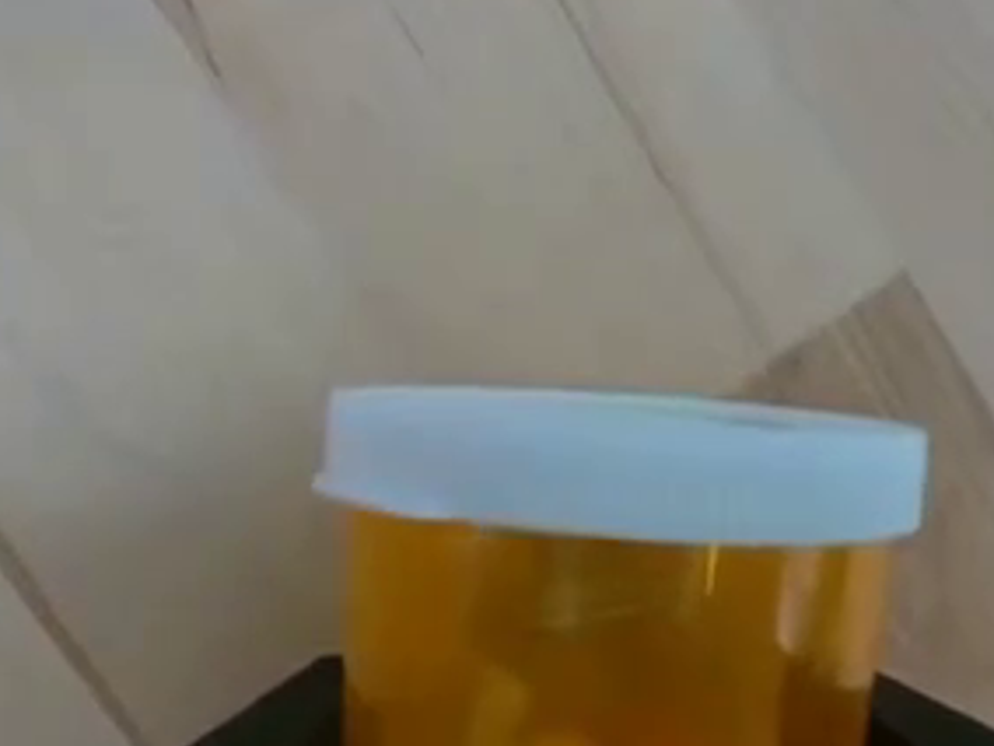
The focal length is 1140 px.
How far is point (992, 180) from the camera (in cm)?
11.2
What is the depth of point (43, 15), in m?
0.11
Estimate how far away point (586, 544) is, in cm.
7.1
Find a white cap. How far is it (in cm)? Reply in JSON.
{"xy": [575, 464], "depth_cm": 6.8}
